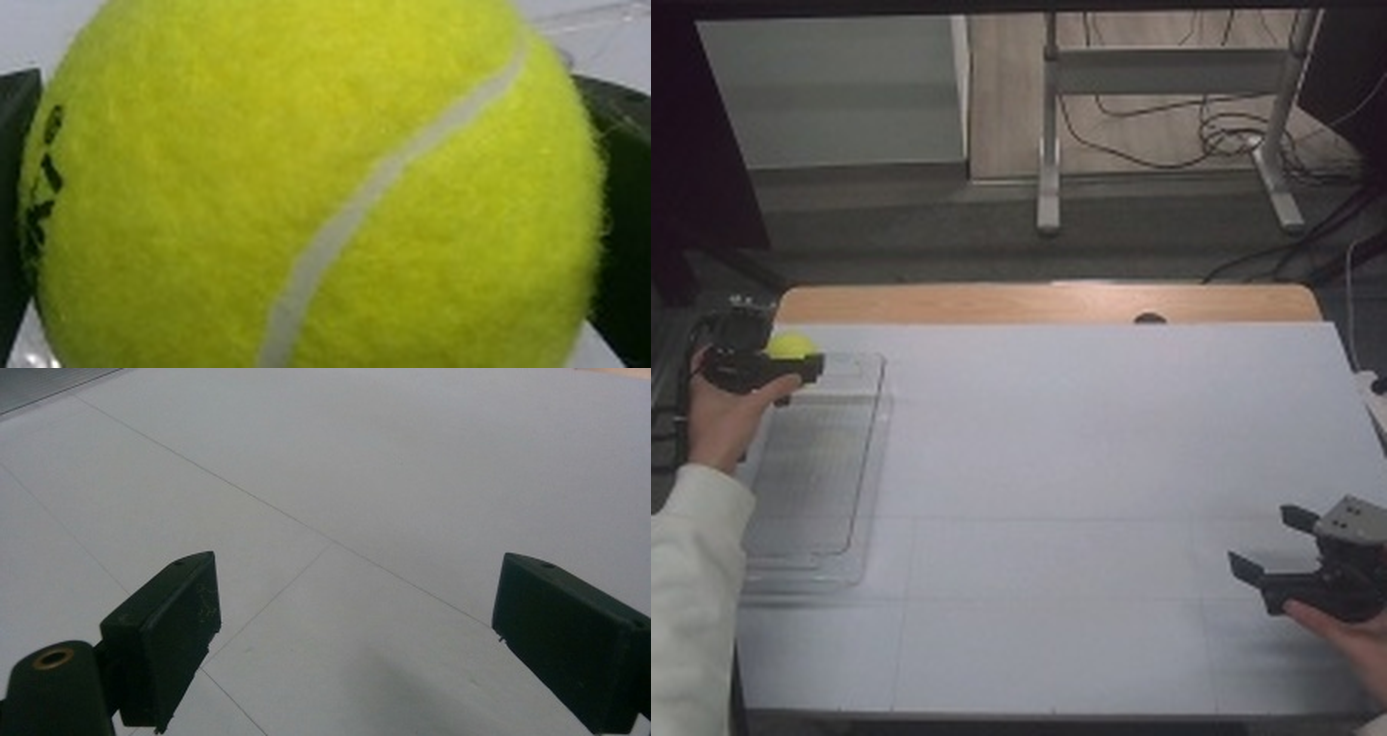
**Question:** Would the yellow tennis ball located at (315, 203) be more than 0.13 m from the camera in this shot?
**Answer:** No.

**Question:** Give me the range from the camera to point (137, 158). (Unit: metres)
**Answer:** 0.057 m.

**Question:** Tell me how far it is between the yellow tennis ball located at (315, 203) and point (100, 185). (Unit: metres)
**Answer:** 0.018 m.

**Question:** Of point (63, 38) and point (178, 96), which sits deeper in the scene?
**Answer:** Point (63, 38).

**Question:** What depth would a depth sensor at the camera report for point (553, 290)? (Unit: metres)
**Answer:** 0.066 m.

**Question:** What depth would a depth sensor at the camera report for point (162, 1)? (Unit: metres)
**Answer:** 0.061 m.

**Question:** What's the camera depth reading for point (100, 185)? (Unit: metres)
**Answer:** 0.059 m.

